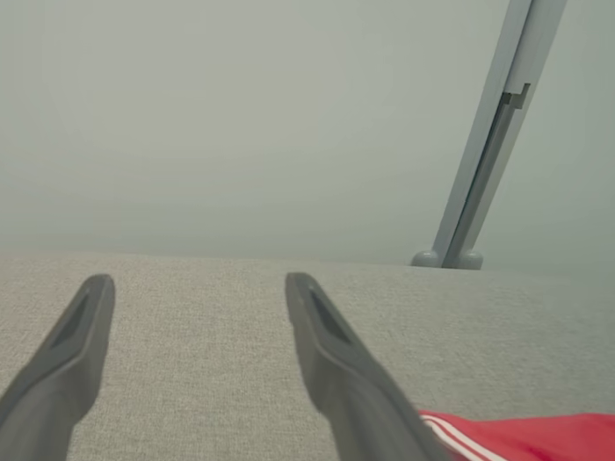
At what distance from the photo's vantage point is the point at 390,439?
0.071 m

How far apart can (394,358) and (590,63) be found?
1.950 feet

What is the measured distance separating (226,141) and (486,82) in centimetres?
37.0

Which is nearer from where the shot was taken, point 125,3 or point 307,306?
point 307,306

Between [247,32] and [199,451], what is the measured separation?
522 millimetres

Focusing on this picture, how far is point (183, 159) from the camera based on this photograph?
619mm

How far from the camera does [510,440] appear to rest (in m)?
0.217

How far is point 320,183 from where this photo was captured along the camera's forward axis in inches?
26.72

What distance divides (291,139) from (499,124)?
1.004ft

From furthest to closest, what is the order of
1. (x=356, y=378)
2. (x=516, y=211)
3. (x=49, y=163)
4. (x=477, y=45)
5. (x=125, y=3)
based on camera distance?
(x=516, y=211) → (x=477, y=45) → (x=49, y=163) → (x=125, y=3) → (x=356, y=378)

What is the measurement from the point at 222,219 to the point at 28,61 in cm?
35.4

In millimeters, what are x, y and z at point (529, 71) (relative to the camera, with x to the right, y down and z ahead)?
(301, -219, 678)

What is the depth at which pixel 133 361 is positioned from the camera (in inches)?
10.12

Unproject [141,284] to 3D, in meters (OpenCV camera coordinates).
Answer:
(-0.138, 0.046, 0.341)

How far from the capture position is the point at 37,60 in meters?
0.520

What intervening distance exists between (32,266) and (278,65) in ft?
1.351

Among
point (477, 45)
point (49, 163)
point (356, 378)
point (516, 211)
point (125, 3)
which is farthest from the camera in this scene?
point (516, 211)

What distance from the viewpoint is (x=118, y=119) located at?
576 mm

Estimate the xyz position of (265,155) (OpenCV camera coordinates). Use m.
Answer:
(-0.062, -0.110, 0.644)

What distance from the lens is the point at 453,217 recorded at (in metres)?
0.754

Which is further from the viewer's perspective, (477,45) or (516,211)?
(516,211)

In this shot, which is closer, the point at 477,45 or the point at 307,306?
the point at 307,306

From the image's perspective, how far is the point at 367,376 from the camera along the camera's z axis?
0.270 ft
